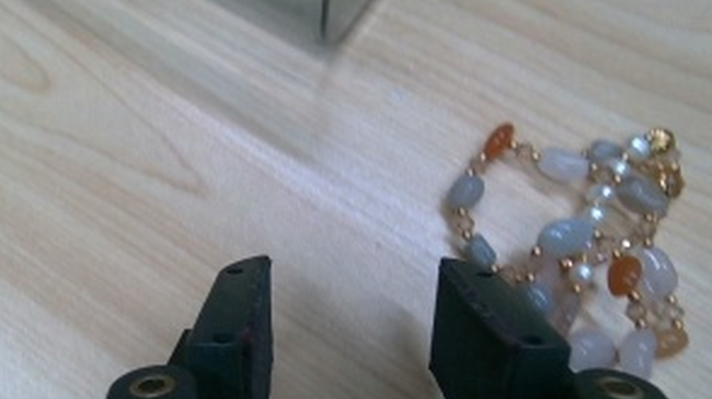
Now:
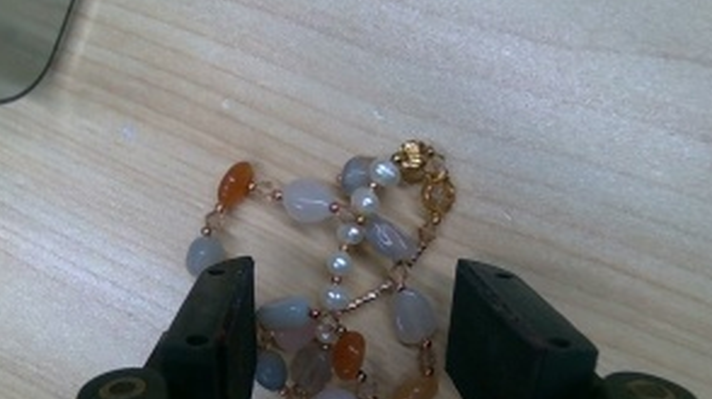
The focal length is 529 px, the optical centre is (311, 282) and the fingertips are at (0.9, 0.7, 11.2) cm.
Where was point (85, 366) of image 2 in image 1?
[322, 288]
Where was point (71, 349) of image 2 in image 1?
[310, 269]
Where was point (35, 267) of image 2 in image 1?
[289, 189]
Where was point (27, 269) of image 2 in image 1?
[281, 190]
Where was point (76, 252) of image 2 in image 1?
[332, 182]
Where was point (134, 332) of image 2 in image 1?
[379, 261]
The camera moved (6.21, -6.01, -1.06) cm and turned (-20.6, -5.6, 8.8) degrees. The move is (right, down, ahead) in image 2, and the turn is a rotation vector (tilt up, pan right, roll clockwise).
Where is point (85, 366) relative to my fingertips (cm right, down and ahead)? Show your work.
Match in image 1: (322, 288)
Lens distortion: small
Corrected for the turn = (322, 288) rotated by (20.6, 5.6, -8.8) degrees = (362, 84)
Parallax in y = 84 - 366 = -282 px
Pixels from centre = 84 - 282 = -198 px
Depth = (focal length * move down - pixels from centre * move ahead) / parallax = (529 * (-6.01) - (-198) * (-1.06)) / (-282) = (-3179.29 - 209.88) / (-282) = -3389.17 / (-282) = 12.0 cm
Right of the camera = (x - centre x) * depth / focal length = (85 - 311) * 12.0 / 529 = -5.1 cm
Down from the camera = (y - centre y) * depth / focal length = (366 - 282) * 12.0 / 529 = 1.9 cm
Offset = (right, down, depth) - fingertips = (-5.1, 1.9, 12.0) - (0.9, 0.7, 11.2) = (-6.0, 1.2, 0.8) cm
Between the fingers? no
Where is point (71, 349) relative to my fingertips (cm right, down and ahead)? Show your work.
Match in image 1: (310, 269)
Lens distortion: small
Corrected for the turn = (310, 269) rotated by (20.6, 5.6, -8.8) degrees = (346, 64)
Parallax in y = 64 - 349 = -285 px
Pixels from centre = 64 - 282 = -218 px
Depth = (focal length * move down - pixels from centre * move ahead) / parallax = (529 * (-6.01) - (-218) * (-1.06)) / (-285) = (-3179.29 - 231.08) / (-285) = -3410.37 / (-285) = 12.0 cm
Right of the camera = (x - centre x) * depth / focal length = (71 - 311) * 12.0 / 529 = -5.4 cm
Down from the camera = (y - centre y) * depth / focal length = (349 - 282) * 12.0 / 529 = 1.5 cm
Offset = (right, down, depth) - fingertips = (-5.4, 1.5, 12.0) - (0.9, 0.7, 11.2) = (-6.3, 0.8, 0.8) cm
Between the fingers? no
